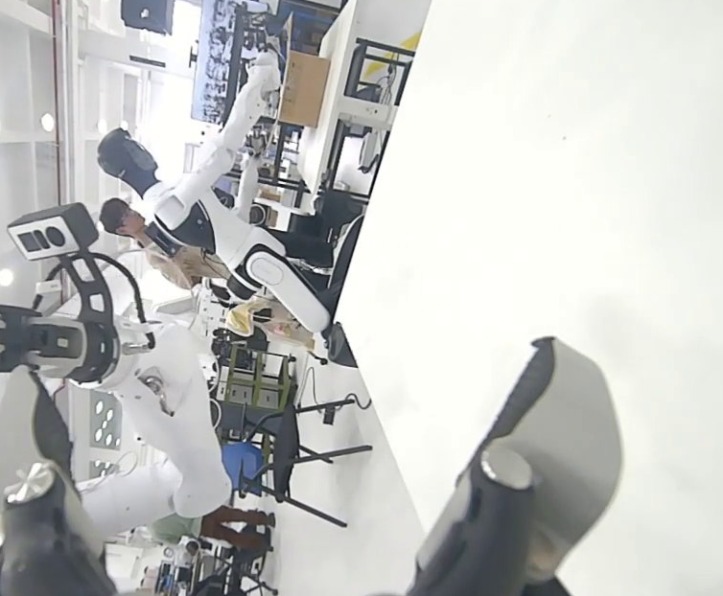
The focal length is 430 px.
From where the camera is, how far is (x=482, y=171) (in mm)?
362

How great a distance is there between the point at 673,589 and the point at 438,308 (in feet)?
0.819

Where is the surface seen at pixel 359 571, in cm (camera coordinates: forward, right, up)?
(177.7, -1.8, -121.0)

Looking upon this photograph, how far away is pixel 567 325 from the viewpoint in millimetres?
244

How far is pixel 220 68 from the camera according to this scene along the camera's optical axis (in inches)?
166.97

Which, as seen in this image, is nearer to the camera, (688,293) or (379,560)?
(688,293)

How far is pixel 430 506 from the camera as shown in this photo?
315 millimetres

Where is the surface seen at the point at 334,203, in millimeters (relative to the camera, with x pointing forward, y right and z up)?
(2406, -177, 501)

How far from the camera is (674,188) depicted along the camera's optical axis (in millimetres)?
207

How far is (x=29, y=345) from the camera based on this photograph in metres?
0.275

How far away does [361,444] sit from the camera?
2.093 meters

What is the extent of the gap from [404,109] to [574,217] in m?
0.374

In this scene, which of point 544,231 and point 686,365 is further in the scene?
point 544,231

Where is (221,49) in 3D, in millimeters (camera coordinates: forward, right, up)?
(4233, -1399, 2396)

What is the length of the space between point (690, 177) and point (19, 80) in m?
5.453

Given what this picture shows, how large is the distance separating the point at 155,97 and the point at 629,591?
564.5 cm

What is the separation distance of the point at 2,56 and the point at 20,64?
211 millimetres

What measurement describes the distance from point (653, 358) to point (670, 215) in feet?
0.200

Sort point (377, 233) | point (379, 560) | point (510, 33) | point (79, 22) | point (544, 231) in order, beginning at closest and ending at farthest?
point (544, 231) → point (510, 33) → point (377, 233) → point (379, 560) → point (79, 22)

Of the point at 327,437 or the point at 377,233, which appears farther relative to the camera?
the point at 327,437

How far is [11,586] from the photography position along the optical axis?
0.056 metres

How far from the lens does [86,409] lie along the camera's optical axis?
14.388ft

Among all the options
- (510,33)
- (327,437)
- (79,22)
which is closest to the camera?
(510,33)
